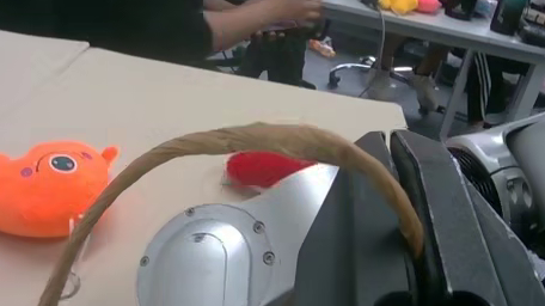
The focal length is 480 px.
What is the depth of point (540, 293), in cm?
6.1
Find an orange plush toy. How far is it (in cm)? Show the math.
Pixel: (35, 195)
Opposite edges: (28, 235), (41, 143)
Span in the image = √((41 − 28)² + (235 − 143)²) = 93 px
Real span ≈ 7.3 cm
Depth = focal length × real span / span in the image = 480 × 7.3 / 93 = 37.7 cm
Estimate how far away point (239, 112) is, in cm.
61.7
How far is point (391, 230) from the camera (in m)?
0.065
